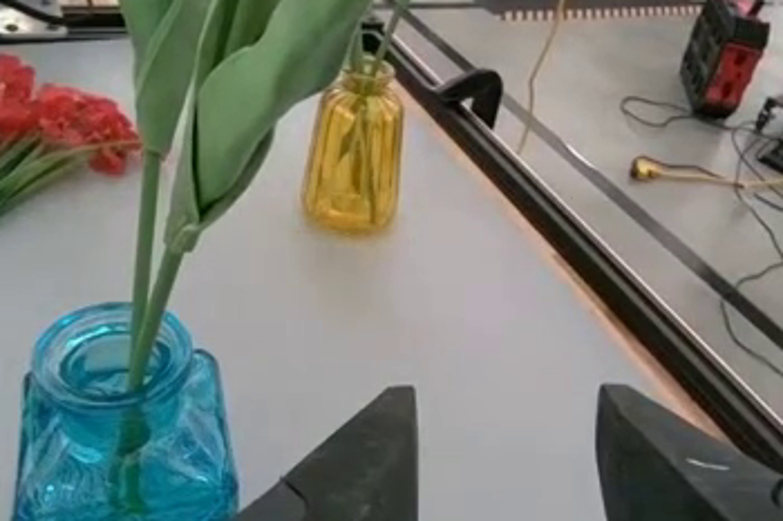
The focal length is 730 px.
If the robot turns its camera a little to the left, does the blue vase @ (124, 461) move toward the middle of the view? Yes.
If the long leaf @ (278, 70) tows the blue vase @ (124, 461) behind it, which way is the pair heading in the image, left or right? Right.
Is `depth(the yellow vase @ (352, 171)) - depth(the blue vase @ (124, 461))` negative or positive? Positive.
If the two objects were actually the same size, which would look smaller in the image, the long leaf or the yellow vase @ (352, 171)? The yellow vase.
Sorting objects by depth in ascending order, with depth measured from the camera, which comes first, the long leaf or the blue vase @ (124, 461)? The long leaf.
